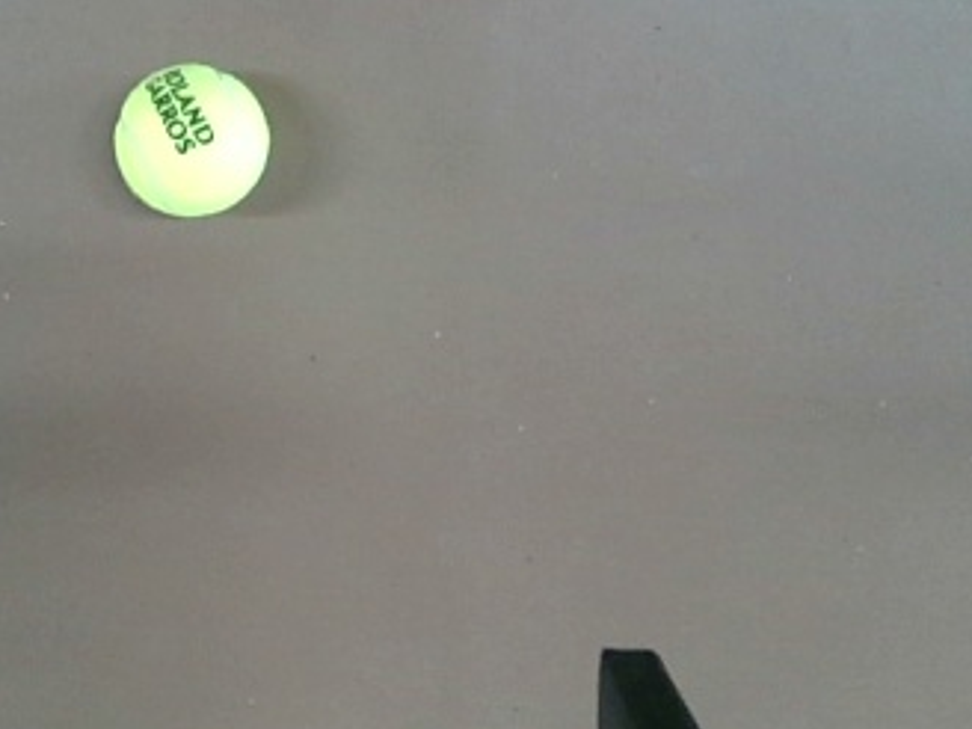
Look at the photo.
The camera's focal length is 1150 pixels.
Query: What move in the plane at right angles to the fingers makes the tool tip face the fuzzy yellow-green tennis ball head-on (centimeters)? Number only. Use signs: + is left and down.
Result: 5.1, -8.2
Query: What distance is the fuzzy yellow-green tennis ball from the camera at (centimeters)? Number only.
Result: 48.4
